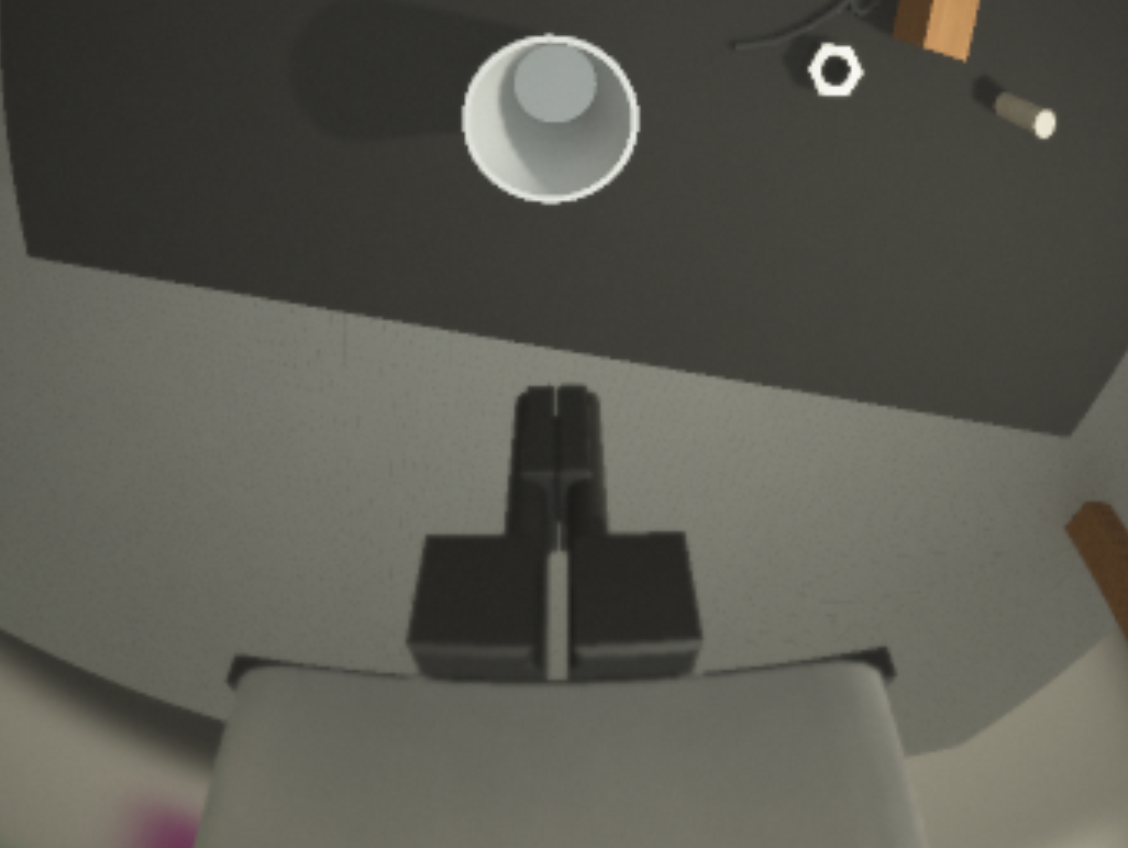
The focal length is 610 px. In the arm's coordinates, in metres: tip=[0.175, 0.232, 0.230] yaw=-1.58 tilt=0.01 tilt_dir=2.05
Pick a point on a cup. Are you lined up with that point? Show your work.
Cup: pixel (549, 120)
Going straight down, the gripper lands at: (565, 118)
Error right in the picture ≈ -0.010 m
Error up in the picture ≈ -0.001 m
Picture right, in the arm's axes = (cos(yaw), sin(yaw)) = (cos(-1.58), sin(-1.58)) = (-0.009, -1.000)
Picture up, in the arm's axes = (-sin(yaw), cos(yaw)) = (1.000, -0.009)
Move = error right * picture right + error up * picture up = -0.010 * (-0.009, -1.000) + (-0.001) * (1.000, -0.009) = (-0.001, 0.010) m
Target = tip + move = (0.175, 0.232) + (-0.001, 0.010) = (0.174, 0.242) m
Distance to move = sqrt((-0.001)^2 + 0.010^2) = 0.010 m
Lined up (within 0.02 m)? 0.010 < 0.02, so yes
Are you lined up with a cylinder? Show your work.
Cylinder: pixel (1024, 113)
Going straight down, the gripper lands at: (565, 118)
Error right in the picture ≈ 0.309 m
Error up in the picture ≈ 0.035 m
Picture right, in the arm's axes = (cos(yaw), sin(yaw)) = (cos(-1.58), sin(-1.58)) = (-0.009, -1.000)
Picture up, in the arm's axes = (-sin(yaw), cos(yaw)) = (1.000, -0.009)
Move = error right * picture right + error up * picture up = 0.309 * (-0.009, -1.000) + 0.035 * (1.000, -0.009) = (0.032, -0.309) m
Target = tip + move = (0.175, 0.232) + (0.032, -0.309) = (0.207, -0.077) m
Distance to move = sqrt(0.032^2 + (-0.309)^2) = 0.311 m
Lined up (within 0.02 m)? 0.311 >= 0.02, so no
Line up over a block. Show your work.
Block: pixel (935, 18)
Going straight down, the gripper lands at: (565, 118)
Error right in the picture ≈ 0.218 m
Error up in the picture ≈ 0.085 m
Picture right, in the arm's axes = (cos(yaw), sin(yaw)) = (cos(-1.58), sin(-1.58)) = (-0.009, -1.000)
Picture up, in the arm's axes = (-sin(yaw), cos(yaw)) = (1.000, -0.009)
Move = error right * picture right + error up * picture up = 0.218 * (-0.009, -1.000) + 0.085 * (1.000, -0.009) = (0.083, -0.219) m
Target = tip + move = (0.175, 0.232) + (0.083, -0.219) = (0.258, 0.013) m
Distance to move = sqrt(0.083^2 + (-0.219)^2) = 0.234 m
Already lined up (within 0.02 m)? 0.234 >= 0.02, so no
